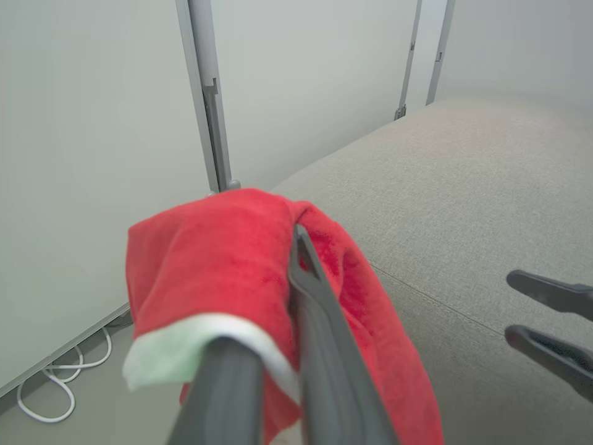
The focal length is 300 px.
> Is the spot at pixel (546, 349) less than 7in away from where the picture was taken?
yes
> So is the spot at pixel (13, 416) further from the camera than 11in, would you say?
yes
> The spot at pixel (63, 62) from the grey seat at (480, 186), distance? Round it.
about 27in
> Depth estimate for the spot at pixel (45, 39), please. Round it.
about 16in
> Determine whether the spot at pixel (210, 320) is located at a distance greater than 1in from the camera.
yes
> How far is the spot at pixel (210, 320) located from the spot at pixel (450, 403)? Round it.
about 16in
